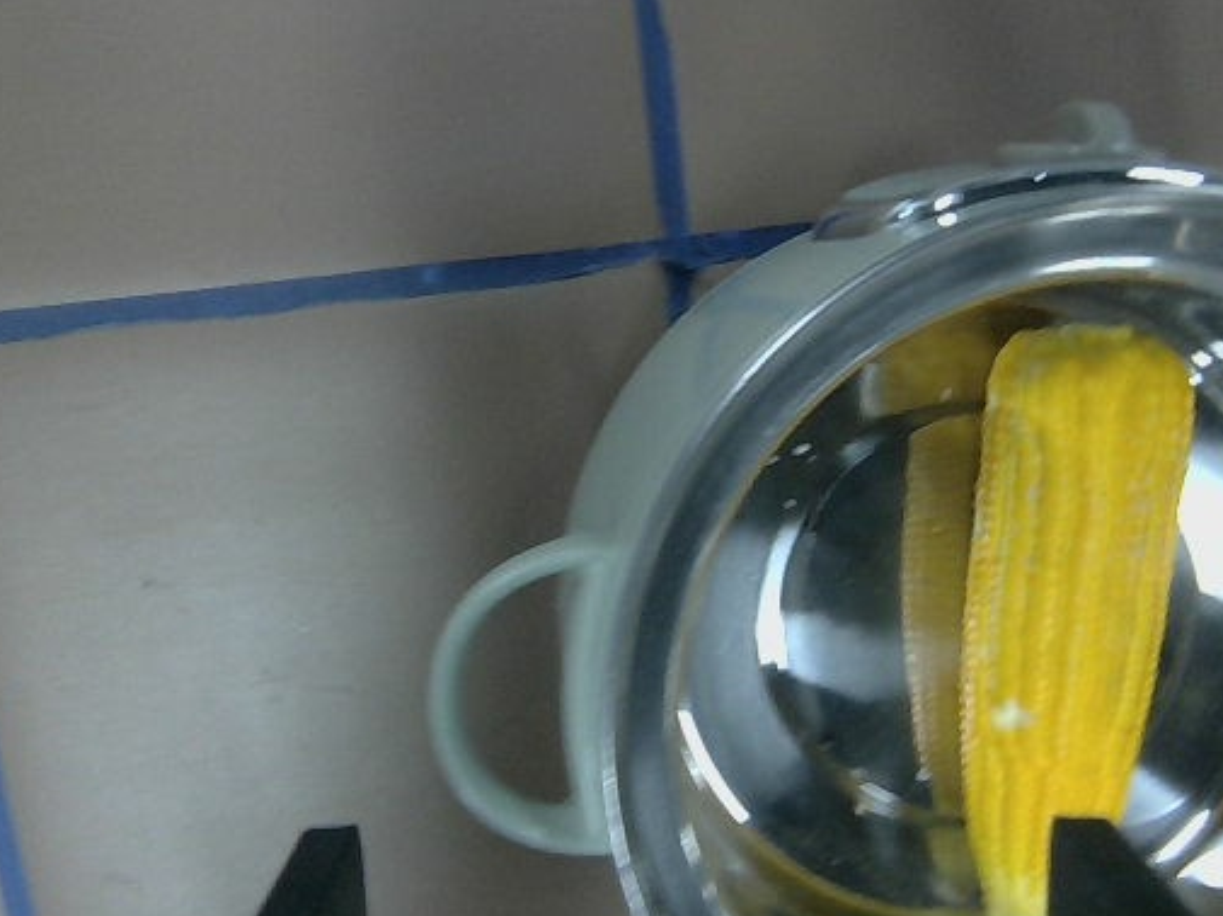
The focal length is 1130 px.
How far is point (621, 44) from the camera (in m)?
0.339
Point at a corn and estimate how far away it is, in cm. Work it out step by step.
Location: (1091, 405)
Edges: (964, 633), (1159, 656)
Span in the image = √((1159 − 964)² + (656 − 633)²) = 196 px
Real span ≈ 5.1 cm
Distance from the camera = focal length × real span ÷ span in the image = 1130 × 5.1 ÷ 196 = 29.4 cm
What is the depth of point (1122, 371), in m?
0.285
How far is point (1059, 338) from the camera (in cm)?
29.2
